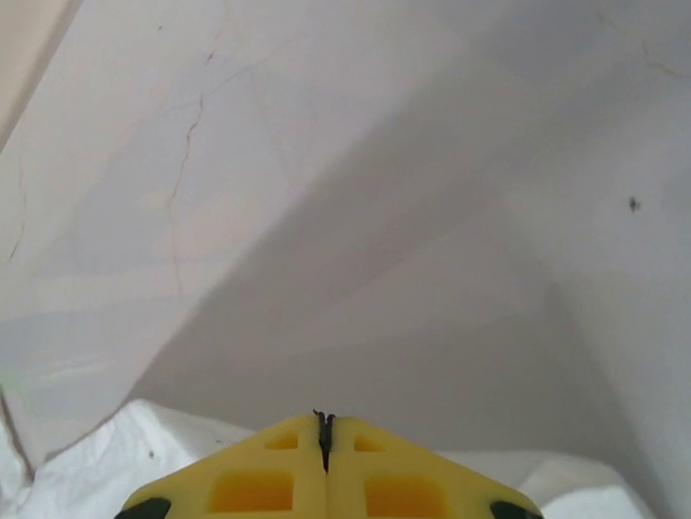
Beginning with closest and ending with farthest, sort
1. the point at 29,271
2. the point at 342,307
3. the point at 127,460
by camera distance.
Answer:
the point at 342,307, the point at 127,460, the point at 29,271

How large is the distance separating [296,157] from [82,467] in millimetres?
264

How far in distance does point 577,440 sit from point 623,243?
0.059m

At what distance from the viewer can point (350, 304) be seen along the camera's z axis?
194mm

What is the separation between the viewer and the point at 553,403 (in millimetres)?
155

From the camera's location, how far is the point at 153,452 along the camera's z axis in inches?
10.86

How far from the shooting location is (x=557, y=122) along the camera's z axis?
0.489ft

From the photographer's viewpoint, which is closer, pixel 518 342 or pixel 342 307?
pixel 518 342

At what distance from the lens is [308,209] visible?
202 mm

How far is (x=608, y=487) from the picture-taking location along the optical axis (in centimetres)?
14.8

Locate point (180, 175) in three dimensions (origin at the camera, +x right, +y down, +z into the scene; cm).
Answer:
(-8.1, -4.1, 24.4)

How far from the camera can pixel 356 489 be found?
6.6 centimetres

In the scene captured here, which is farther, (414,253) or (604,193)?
(414,253)

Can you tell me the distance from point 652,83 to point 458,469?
0.118 m

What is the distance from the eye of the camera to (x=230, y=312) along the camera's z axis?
0.758 feet

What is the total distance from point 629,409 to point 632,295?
0.032m

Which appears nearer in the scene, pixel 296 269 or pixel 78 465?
pixel 296 269

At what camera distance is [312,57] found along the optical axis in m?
0.195

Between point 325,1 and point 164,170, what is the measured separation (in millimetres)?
115

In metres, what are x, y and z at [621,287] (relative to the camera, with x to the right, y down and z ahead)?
(0.076, 0.008, 0.143)

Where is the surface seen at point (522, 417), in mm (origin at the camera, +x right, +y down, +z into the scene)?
(55, 49, 161)

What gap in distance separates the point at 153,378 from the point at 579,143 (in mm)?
231

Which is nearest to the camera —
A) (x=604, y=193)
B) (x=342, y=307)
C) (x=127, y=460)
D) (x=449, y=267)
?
(x=604, y=193)
